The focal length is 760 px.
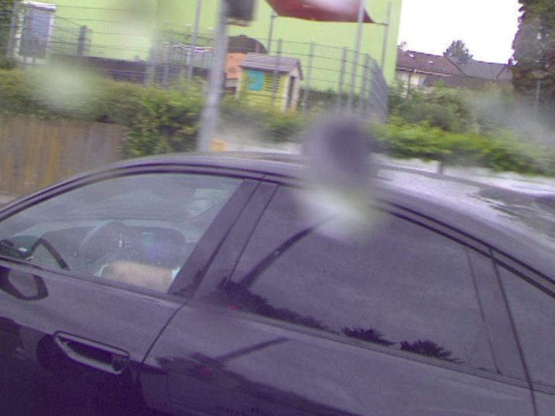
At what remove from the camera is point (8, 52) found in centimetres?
1409

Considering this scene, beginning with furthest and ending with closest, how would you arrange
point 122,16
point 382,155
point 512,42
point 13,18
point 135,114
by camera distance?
point 512,42 → point 122,16 → point 13,18 → point 135,114 → point 382,155

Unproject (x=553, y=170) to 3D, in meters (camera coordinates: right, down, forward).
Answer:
(3.31, -0.44, 9.20)

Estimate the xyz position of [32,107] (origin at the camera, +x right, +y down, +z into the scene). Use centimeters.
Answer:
(-350, -137, 1078)

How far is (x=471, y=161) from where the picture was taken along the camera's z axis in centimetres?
929

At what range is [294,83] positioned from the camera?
1550cm

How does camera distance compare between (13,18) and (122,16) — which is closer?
(13,18)

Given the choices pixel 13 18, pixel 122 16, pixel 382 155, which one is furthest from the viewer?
pixel 122 16

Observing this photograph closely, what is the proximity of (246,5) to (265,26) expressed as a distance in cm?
2121

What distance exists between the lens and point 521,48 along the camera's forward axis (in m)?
35.1

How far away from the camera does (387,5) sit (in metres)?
28.5

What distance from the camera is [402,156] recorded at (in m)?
9.35

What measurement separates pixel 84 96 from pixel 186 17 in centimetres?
1699

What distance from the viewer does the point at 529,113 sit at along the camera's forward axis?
34891mm

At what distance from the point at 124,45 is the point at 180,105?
1472 cm

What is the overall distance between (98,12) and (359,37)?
9.99m

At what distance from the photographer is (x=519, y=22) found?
116 ft

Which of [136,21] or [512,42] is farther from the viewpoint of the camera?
[512,42]

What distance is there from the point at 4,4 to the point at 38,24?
3.69 feet

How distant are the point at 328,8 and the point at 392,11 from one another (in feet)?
36.8

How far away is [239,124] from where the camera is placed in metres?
9.76

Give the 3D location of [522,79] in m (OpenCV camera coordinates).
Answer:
(11.36, -5.75, 35.16)

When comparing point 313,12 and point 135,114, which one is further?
point 313,12
